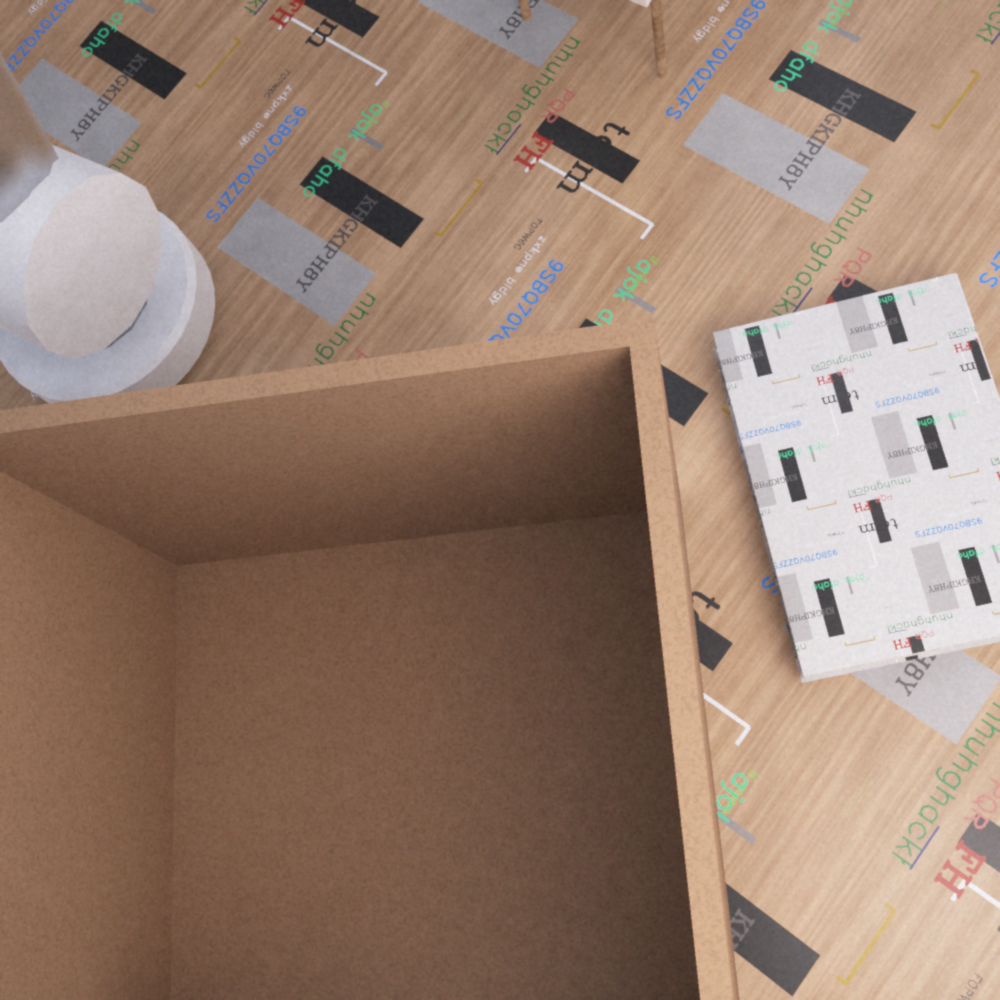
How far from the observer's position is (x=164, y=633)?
663mm

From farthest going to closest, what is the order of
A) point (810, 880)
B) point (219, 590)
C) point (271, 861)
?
point (219, 590), point (271, 861), point (810, 880)

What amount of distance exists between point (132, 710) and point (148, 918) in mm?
105

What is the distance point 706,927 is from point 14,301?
444 mm

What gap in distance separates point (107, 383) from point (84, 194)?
0.13 metres

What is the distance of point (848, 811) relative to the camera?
588mm

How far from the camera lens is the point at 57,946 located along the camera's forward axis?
524 millimetres

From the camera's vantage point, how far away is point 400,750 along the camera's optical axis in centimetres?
63.5

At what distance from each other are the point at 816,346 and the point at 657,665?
0.620 feet

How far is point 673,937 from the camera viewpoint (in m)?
0.58

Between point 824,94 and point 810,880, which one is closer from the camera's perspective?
point 810,880

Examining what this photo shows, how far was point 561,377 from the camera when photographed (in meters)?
0.47

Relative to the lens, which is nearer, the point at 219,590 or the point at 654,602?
the point at 654,602

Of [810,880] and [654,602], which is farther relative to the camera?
[654,602]

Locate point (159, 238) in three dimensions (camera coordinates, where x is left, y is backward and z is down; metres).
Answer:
(0.190, -0.666, -0.146)

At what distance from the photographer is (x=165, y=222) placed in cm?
72.2

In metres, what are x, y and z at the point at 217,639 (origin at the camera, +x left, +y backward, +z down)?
(0.159, -0.672, 0.079)

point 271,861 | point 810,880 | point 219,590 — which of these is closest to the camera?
point 810,880

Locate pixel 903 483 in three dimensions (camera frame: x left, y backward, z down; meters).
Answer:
(-0.205, -0.606, -0.008)

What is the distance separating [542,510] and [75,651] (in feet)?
0.80

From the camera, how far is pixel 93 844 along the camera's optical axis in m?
0.56

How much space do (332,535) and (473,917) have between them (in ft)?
0.70

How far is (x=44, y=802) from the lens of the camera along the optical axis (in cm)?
52.7
